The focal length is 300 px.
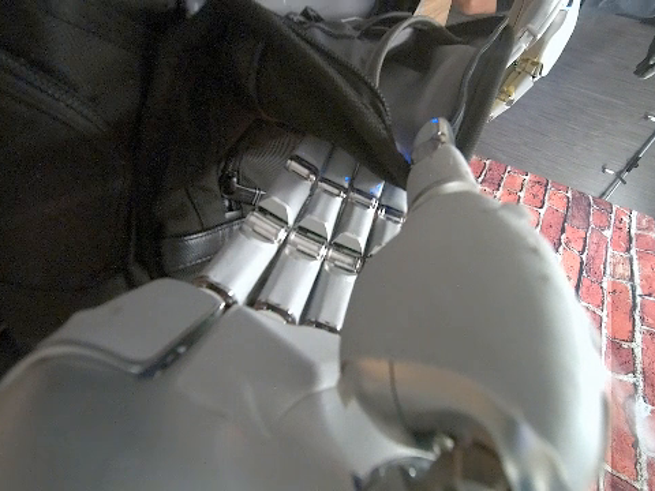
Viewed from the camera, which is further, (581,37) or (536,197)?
(581,37)

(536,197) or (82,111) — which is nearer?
(82,111)

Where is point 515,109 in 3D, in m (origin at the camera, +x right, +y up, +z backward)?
(1.150, 0.764, -1.798)

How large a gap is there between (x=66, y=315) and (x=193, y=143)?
3.97 inches

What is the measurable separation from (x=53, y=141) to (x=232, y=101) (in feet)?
0.246

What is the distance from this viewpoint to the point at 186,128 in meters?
0.162

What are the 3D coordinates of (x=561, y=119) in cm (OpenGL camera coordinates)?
(137.0, 67.9, -169.8)

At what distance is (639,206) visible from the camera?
66.04 inches

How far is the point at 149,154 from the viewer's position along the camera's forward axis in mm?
155

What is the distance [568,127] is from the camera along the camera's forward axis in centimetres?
169.8

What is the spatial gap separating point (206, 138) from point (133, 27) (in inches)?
1.89

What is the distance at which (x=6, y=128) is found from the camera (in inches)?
4.84

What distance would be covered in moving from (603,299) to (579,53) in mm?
1474

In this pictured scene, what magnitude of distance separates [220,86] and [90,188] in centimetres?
7.4

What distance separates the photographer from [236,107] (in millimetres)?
164

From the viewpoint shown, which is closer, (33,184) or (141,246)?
(33,184)

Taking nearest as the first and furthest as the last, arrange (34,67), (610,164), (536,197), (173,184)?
1. (34,67)
2. (173,184)
3. (536,197)
4. (610,164)

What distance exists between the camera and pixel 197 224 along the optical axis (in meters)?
0.176

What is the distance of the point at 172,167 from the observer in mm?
165

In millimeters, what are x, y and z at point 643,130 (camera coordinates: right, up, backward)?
(1697, 571, -1526)

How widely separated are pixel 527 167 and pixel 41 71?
2309 mm

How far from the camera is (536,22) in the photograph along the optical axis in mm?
392

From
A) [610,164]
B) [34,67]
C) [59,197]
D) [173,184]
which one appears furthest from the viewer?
[610,164]
